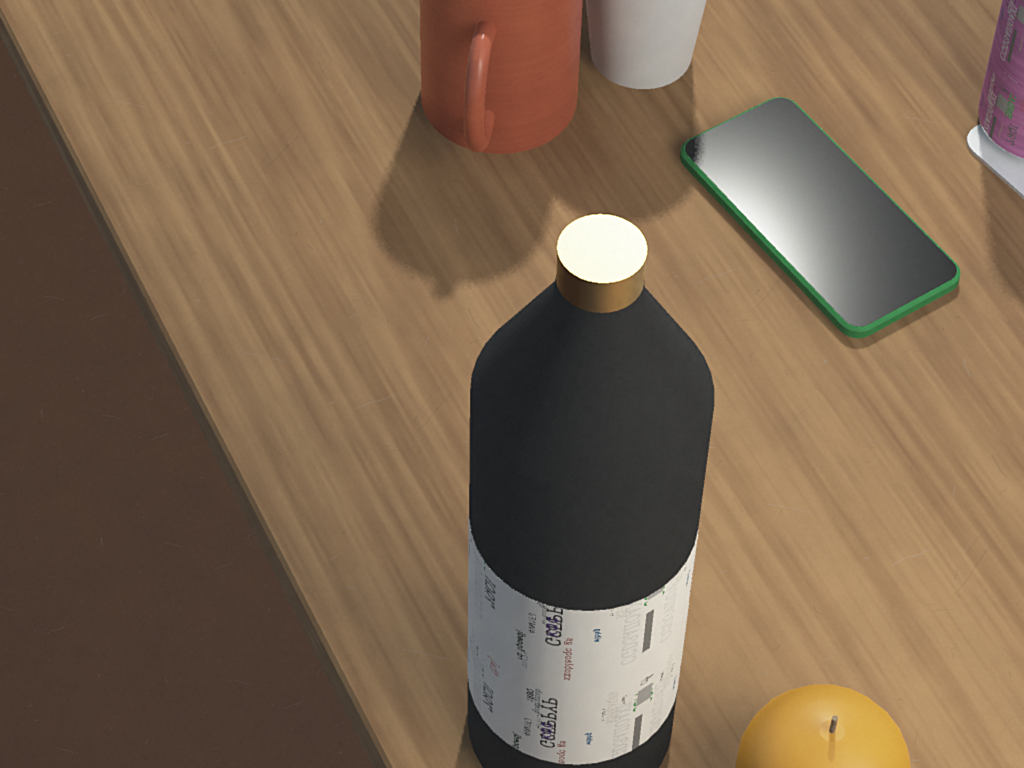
depth to the mug at (500, 70): 127.6 cm.
depth to the bottle at (583, 514): 92.4 cm.
depth to pixel (144, 167): 131.4 cm.
